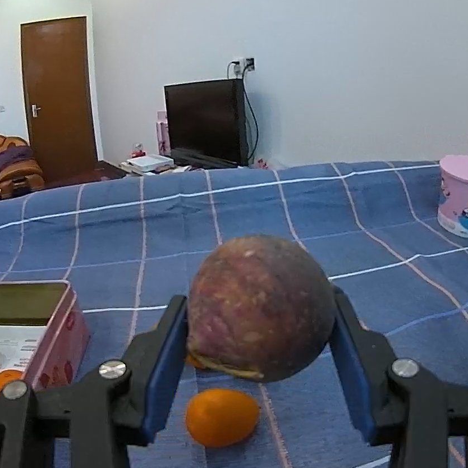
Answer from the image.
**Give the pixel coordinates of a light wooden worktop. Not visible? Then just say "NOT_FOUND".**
NOT_FOUND

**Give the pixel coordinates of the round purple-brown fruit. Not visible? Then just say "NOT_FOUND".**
(260,307)

